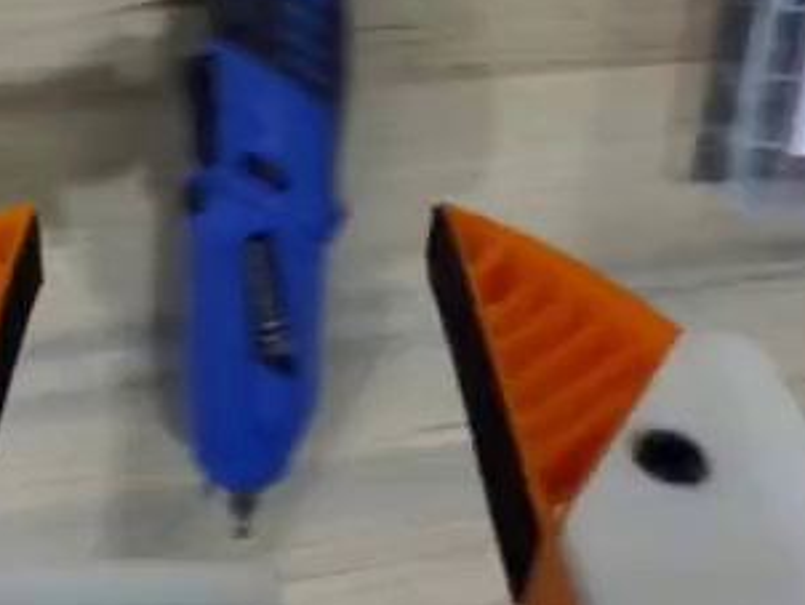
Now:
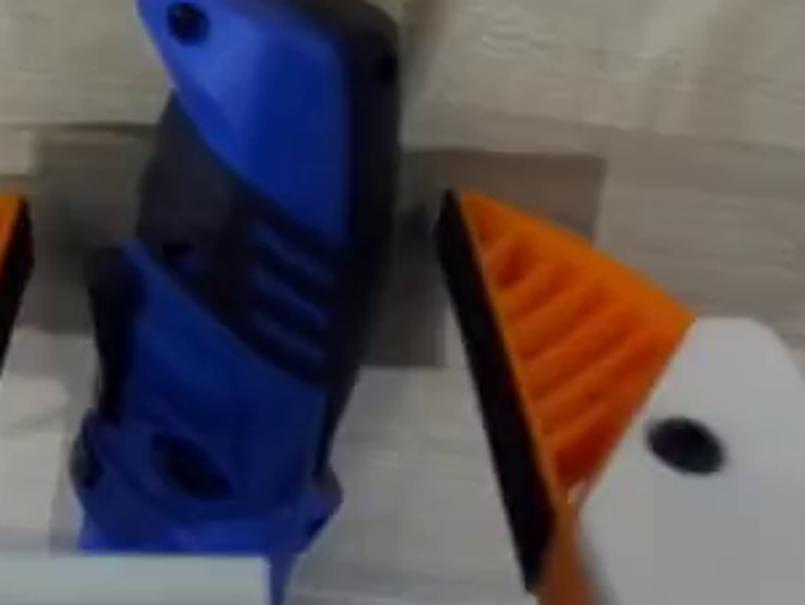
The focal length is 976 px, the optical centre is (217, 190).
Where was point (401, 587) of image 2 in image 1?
[394, 296]
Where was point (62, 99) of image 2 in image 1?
out of view
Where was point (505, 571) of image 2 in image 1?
hidden
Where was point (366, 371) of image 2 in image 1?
[340, 135]
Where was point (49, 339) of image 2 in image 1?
[139, 157]
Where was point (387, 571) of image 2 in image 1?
[383, 285]
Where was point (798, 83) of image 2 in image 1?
out of view
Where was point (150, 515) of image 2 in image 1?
[247, 208]
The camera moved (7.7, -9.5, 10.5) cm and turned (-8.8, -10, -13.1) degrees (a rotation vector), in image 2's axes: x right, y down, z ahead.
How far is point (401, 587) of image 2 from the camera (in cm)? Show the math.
Match in image 1: (394, 296)
Lens distortion: small
Without the rotation = (394, 296) rotated by (8.8, 10, 13.1) degrees = (561, 207)
Shift in y = 207 - 587 = -380 px
Pixels from centre = 207 - 190 = 17 px
Depth = (focal length * move down - pixels from centre * move ahead) / shift = (976 * (-9.5) - 17 * 10.5) / (-380) = (-9272 - 178.5) / (-380) = -9450.5 / (-380) = 24.9 cm
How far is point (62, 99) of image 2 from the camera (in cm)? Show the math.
Match in image 1: out of view, so can't triangulate
Depth by eye ~ 19.6 cm
